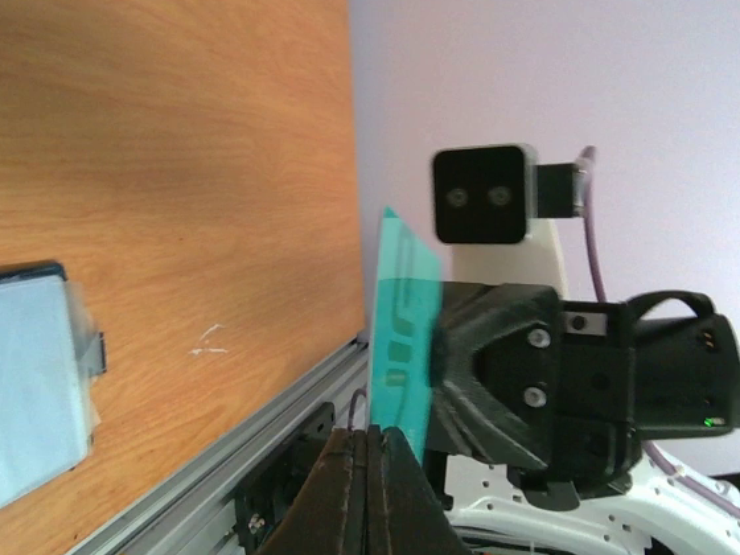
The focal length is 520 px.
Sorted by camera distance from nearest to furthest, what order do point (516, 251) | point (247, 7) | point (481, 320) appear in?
1. point (481, 320)
2. point (516, 251)
3. point (247, 7)

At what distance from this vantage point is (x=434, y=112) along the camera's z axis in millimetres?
713

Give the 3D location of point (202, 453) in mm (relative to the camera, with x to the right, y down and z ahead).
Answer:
(-124, 131, 383)

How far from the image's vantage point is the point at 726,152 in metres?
0.615

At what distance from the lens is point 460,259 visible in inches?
9.32

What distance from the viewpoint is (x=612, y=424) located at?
193 mm

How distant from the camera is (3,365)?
0.729 ft

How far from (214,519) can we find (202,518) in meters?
0.012

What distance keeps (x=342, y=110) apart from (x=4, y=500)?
1.826 ft

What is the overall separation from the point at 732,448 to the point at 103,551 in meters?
0.704

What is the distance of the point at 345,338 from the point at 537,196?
18.91 inches

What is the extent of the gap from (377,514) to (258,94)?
0.451 m

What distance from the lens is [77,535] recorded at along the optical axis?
275 mm

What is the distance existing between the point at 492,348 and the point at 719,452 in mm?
636

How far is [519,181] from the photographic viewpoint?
21.3 centimetres

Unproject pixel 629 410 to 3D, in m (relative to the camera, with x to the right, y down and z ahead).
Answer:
(0.098, 0.050, 0.196)

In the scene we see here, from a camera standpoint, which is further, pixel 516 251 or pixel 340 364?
pixel 340 364

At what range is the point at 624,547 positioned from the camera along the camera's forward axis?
0.438m

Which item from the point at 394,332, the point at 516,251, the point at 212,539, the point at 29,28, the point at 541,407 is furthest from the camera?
the point at 212,539

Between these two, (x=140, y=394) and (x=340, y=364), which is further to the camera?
(x=340, y=364)

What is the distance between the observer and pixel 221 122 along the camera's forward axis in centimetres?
40.5

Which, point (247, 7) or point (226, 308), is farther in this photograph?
point (247, 7)

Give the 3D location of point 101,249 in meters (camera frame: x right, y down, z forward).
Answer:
(-0.153, -0.016, 0.291)
